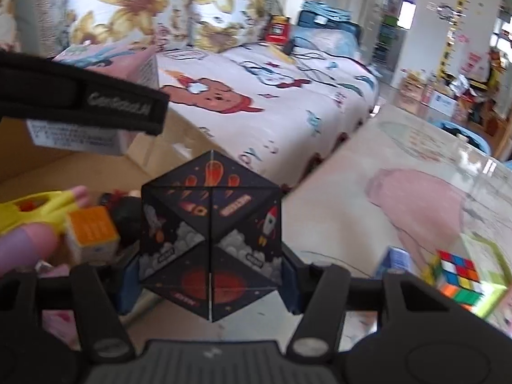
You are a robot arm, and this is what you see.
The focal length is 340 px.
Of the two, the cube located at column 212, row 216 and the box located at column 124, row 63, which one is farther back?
box
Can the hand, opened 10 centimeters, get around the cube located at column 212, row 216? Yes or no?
yes
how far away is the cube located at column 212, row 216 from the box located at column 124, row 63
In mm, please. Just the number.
132
